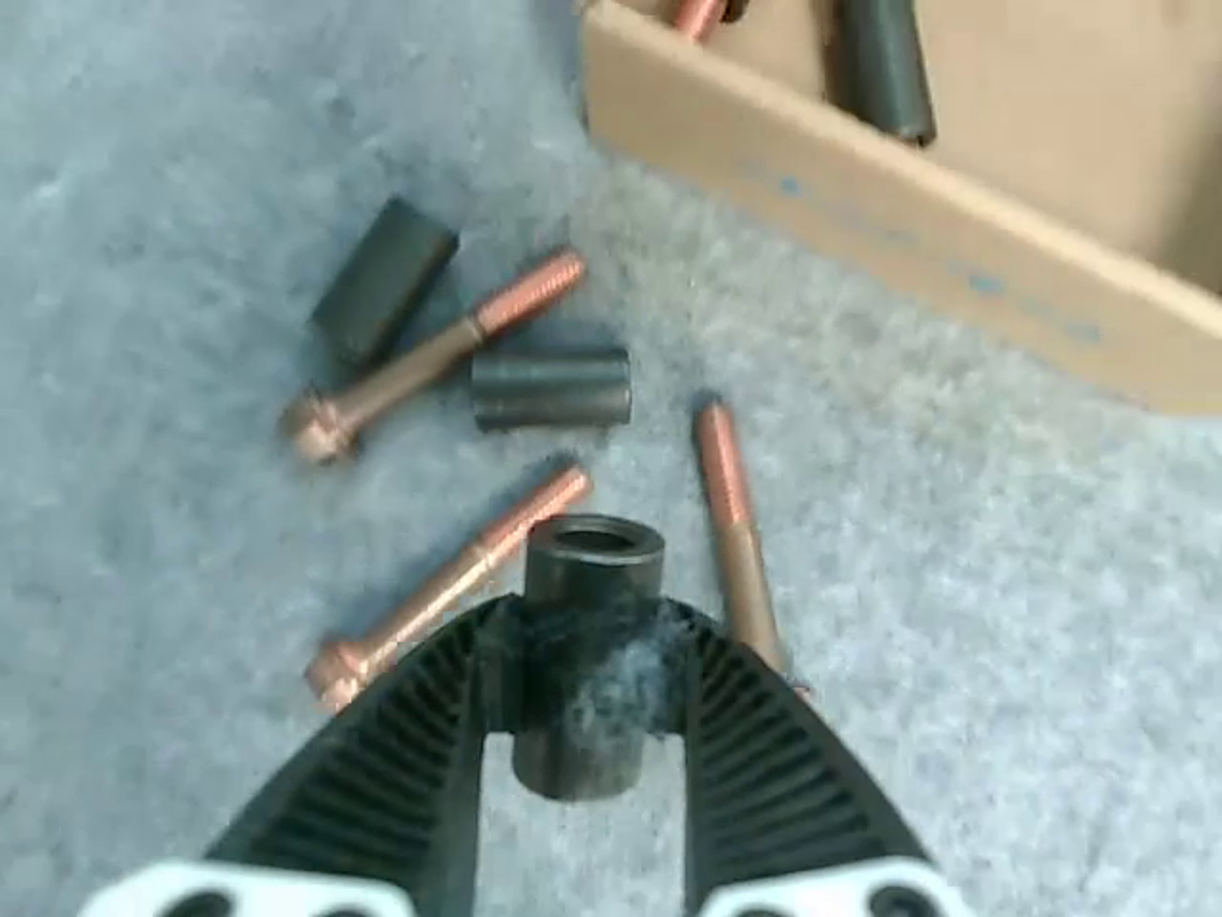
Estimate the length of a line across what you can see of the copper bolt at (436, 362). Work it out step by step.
Real span: about 6.8 cm
Edges: (295, 440), (569, 290)
Span in the image = sqrt((569 - 295)^2 + (440 - 290)^2) = 312 px
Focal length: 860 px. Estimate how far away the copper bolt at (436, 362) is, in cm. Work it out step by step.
Distance from the camera = focal length * real span / span in the image = 860 * 6.8 / 312 = 18.7 cm
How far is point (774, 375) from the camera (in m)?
0.200
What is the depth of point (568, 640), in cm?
11.0
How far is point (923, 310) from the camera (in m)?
0.201
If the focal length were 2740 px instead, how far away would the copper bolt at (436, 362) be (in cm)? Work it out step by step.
Distance from the camera = focal length * real span / span in the image = 2740 * 6.8 / 312 = 59.7 cm
